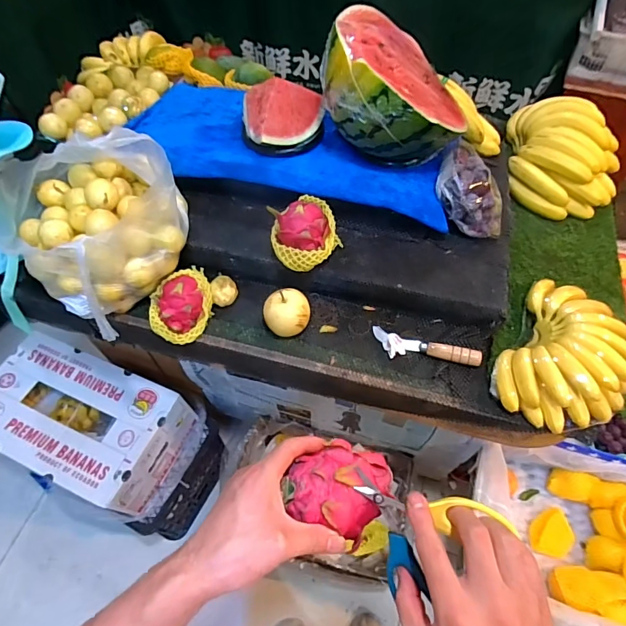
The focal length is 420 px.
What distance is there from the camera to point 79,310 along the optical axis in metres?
0.712

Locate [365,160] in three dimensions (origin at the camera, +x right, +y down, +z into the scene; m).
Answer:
(0.093, -0.273, 0.754)

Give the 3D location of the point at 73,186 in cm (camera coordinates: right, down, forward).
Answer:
(-41.4, -21.7, 72.6)

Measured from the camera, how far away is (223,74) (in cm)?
93.1

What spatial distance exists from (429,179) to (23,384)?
1149 mm

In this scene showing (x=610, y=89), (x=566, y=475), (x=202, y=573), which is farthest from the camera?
(x=610, y=89)

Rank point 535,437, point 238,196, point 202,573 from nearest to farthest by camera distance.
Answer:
point 202,573, point 535,437, point 238,196

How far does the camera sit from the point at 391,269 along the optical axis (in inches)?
28.52

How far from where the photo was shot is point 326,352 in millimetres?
722

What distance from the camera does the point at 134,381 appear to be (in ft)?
3.680

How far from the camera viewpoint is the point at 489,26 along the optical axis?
1.703 meters

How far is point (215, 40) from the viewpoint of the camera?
6.601 feet

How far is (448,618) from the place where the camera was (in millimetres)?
280

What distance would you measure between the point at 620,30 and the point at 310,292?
1676 millimetres

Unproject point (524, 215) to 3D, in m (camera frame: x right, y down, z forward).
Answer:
(0.442, -0.203, 0.878)

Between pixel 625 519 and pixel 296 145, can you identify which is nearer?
pixel 296 145

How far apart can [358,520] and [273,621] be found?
1153mm

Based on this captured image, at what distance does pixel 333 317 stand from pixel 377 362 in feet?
0.370

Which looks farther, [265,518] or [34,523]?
[34,523]

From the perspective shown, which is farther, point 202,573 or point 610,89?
point 610,89

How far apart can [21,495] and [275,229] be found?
141.4 cm

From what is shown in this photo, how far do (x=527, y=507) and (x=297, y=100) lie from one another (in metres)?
1.050

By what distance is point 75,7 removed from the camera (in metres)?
1.783
